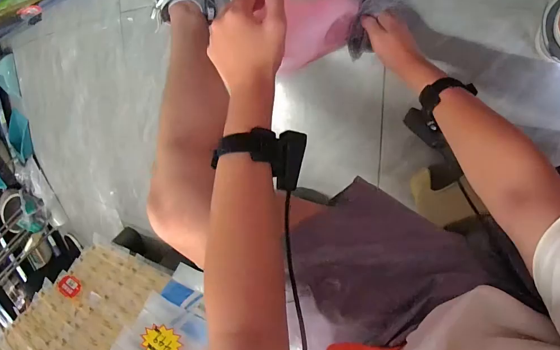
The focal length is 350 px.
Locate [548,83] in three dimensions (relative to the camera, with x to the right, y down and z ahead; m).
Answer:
(0.481, -0.176, 0.478)

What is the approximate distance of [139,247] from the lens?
1187mm

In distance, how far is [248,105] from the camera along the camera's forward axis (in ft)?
1.249

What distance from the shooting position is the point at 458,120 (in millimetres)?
380

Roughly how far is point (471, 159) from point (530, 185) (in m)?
0.093

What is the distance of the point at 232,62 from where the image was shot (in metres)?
0.376

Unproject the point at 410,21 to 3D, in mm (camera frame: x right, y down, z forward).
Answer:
(226, -284, 556)

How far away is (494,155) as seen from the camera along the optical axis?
0.325 metres

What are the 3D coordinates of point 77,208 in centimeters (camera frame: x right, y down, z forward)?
(-111.2, 17.2, 162.1)

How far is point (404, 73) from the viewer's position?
17.77 inches

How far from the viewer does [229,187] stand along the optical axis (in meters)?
0.338

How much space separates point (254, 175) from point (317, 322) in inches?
8.72

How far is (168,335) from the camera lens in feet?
2.745

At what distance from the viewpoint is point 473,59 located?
1.738 feet
